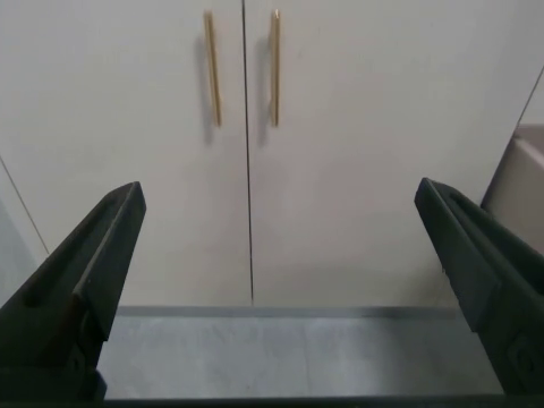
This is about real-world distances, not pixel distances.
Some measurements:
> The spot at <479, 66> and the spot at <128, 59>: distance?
0.465m
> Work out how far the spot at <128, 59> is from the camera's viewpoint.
0.480m
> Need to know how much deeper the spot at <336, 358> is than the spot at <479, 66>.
0.330m
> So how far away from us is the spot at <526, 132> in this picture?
0.569m
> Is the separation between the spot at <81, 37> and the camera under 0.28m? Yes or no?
No
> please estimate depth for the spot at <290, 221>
0.663m
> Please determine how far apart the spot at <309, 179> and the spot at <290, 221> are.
0.094m
